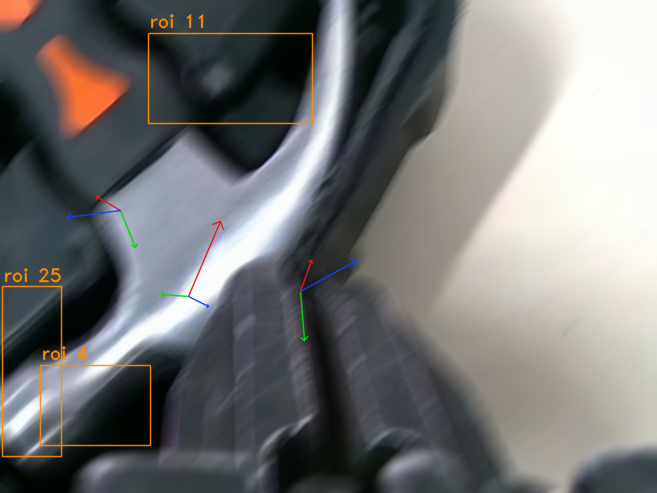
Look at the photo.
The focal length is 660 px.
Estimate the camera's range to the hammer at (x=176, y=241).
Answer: 111 mm
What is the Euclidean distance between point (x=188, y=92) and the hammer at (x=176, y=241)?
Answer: 34 mm
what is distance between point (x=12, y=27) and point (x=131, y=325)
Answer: 75 mm
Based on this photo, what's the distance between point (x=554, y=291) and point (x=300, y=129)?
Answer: 53 mm
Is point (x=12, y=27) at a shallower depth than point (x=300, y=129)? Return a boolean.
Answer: false
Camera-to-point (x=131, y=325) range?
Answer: 107 mm
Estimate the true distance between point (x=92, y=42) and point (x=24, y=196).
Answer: 35 mm
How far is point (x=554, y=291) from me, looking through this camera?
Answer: 121 mm
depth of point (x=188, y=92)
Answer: 129 mm
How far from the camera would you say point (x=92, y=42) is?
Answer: 132 mm
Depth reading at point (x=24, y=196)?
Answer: 123 mm
